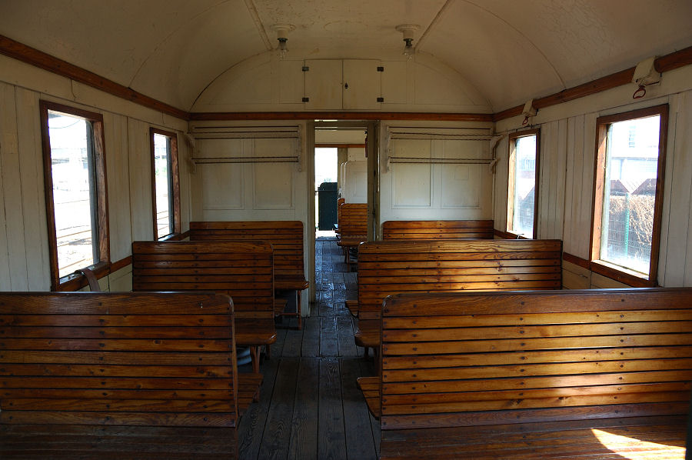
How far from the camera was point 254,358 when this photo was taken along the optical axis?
4641 millimetres

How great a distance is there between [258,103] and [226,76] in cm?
60

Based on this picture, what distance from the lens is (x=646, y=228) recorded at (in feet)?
13.6

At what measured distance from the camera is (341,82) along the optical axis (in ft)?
23.9

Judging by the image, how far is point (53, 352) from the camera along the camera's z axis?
2889 mm

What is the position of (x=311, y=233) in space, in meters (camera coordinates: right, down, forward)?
(-0.55, 0.05, 7.64)

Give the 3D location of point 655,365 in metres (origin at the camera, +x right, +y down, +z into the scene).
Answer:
(1.91, 0.83, 3.01)

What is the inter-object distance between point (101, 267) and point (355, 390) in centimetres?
264

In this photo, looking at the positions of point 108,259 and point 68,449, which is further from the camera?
point 108,259

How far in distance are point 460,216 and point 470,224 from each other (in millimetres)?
209

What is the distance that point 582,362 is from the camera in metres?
2.95

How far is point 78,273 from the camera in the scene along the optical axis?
13.6 ft

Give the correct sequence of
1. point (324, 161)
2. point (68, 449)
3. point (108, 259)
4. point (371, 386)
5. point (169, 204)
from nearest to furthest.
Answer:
point (68, 449) < point (371, 386) < point (108, 259) < point (169, 204) < point (324, 161)

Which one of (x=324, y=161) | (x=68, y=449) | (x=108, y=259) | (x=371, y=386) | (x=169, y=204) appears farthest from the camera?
(x=324, y=161)

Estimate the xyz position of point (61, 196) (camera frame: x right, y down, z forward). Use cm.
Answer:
(-233, -27, 399)

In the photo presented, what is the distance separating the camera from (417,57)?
7.32m

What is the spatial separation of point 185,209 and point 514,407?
5.53 metres

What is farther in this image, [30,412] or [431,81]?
[431,81]

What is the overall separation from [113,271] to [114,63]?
1.96m

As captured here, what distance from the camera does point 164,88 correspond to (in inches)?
232

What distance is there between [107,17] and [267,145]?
358cm

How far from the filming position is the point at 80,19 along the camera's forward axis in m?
3.64

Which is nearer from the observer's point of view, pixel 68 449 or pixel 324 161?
pixel 68 449
